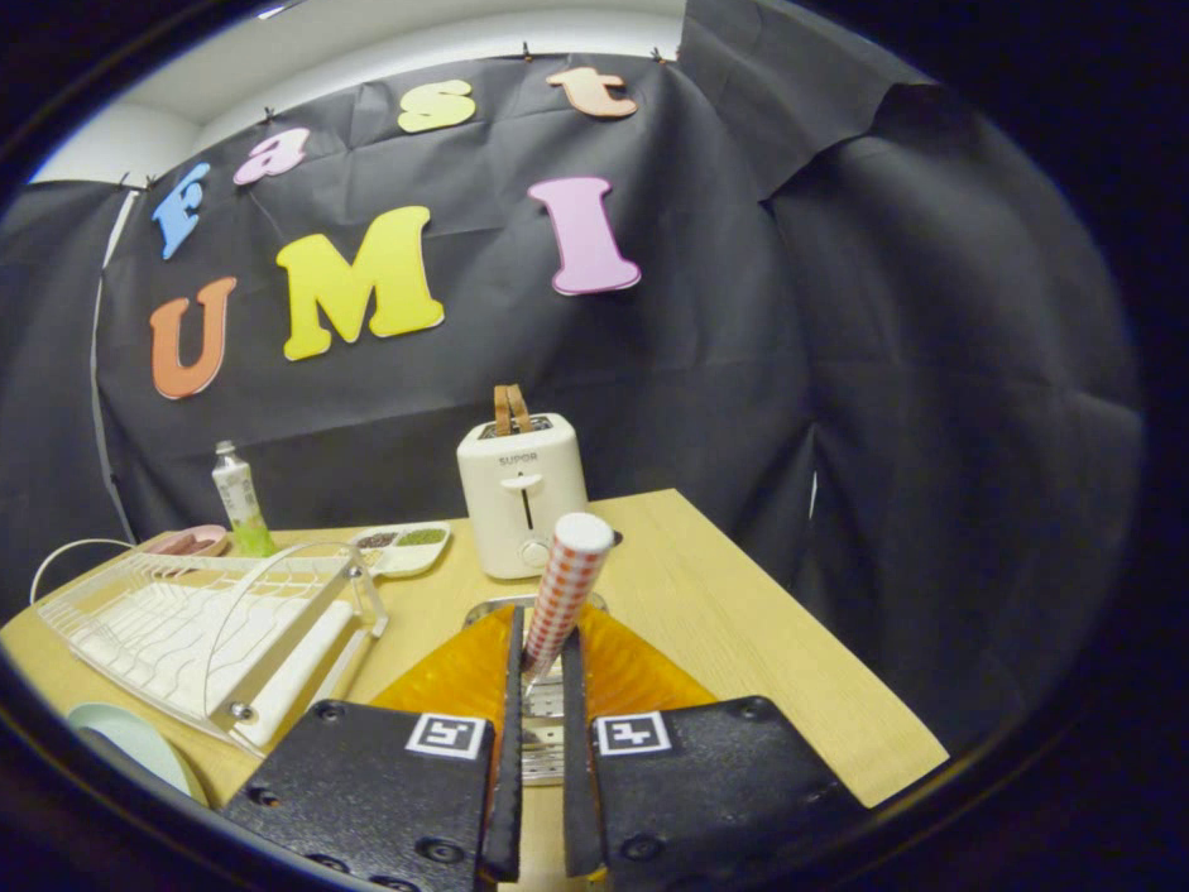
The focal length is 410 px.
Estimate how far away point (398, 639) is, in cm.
31.8
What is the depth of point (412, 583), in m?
0.43
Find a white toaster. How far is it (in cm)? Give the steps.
Location: (519, 466)
Opposite edges: (466, 507), (584, 486)
Apparent size = √((584 − 466)² + (507 − 486)²) = 120 px
Actual size ≈ 11.7 cm
Depth = focal length × actual size ÷ apparent size = 410 × 11.7 ÷ 120 = 40.0 cm
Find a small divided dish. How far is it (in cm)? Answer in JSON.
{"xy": [402, 548], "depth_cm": 50.3}
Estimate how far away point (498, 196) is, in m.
0.65
